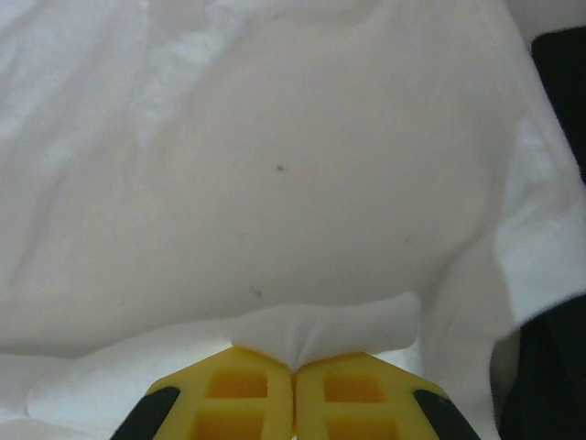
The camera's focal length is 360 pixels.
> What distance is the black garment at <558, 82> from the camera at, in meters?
0.126 meters
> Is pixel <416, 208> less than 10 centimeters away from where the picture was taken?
no
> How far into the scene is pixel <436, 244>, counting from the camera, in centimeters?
16.1 centimeters
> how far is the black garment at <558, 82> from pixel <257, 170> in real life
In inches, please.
4.9 inches
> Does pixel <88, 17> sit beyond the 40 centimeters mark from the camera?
no
